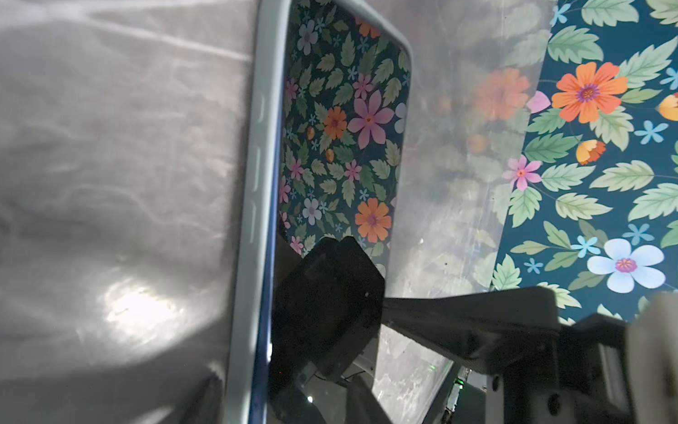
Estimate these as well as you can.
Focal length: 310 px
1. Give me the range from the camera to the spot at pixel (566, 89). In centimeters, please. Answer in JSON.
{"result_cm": 60.9}
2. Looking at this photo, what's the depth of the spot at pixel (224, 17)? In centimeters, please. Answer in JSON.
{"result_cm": 7.0}
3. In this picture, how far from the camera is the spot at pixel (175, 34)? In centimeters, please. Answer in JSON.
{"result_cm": 6.0}
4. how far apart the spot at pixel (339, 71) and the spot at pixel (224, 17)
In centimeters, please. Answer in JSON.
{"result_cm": 4.7}
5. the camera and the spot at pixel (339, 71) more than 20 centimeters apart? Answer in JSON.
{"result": false}
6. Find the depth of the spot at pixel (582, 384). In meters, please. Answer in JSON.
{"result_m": 0.112}
